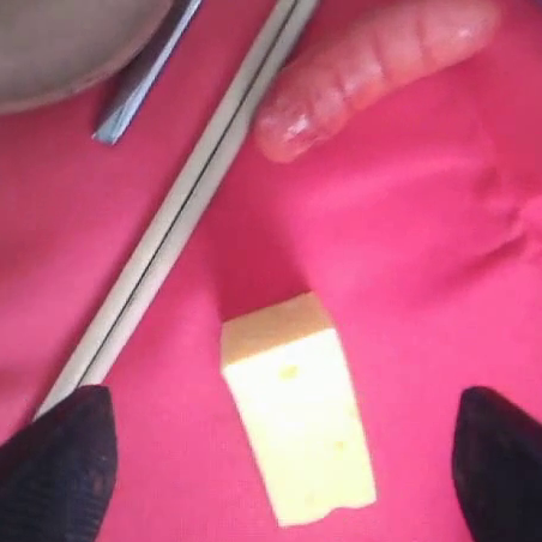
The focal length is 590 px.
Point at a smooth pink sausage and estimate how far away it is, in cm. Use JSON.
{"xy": [368, 71], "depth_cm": 19.4}
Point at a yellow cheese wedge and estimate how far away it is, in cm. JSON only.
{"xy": [303, 450], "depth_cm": 16.8}
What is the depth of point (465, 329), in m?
0.198
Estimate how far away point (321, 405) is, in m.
0.163
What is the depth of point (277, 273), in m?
0.203
